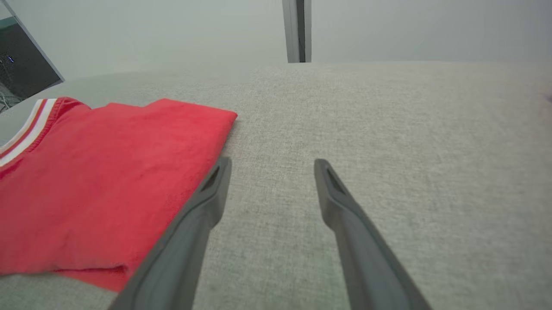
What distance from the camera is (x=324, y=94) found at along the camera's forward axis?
23.4cm

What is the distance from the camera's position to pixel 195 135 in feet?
0.549

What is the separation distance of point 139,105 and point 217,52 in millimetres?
432

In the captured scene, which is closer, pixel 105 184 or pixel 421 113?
pixel 105 184

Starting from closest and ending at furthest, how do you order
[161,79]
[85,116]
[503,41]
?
[85,116] < [161,79] < [503,41]

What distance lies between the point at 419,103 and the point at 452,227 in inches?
5.22

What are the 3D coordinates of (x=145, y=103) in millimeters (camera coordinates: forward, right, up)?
(282, -173, 67)

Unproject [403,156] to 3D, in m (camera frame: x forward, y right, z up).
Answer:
(0.157, 0.095, -0.003)

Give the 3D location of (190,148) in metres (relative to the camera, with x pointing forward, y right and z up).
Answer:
(0.156, -0.062, 0.003)

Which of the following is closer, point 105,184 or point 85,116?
point 105,184

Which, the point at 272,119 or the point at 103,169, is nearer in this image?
the point at 103,169

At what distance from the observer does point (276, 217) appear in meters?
0.134

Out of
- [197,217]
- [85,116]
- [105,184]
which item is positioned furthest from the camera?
[85,116]

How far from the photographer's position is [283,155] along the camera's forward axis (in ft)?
0.563

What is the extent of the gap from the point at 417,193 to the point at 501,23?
0.602 m

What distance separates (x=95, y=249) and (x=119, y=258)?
0.018 m

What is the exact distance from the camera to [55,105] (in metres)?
0.207

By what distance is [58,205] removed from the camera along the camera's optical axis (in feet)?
0.437

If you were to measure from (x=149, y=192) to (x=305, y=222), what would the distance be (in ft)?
0.317

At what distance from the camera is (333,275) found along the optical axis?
10.9 centimetres

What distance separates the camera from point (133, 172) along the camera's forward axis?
0.138m

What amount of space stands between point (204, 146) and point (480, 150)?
20.8 cm

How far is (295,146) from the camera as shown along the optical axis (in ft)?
0.583
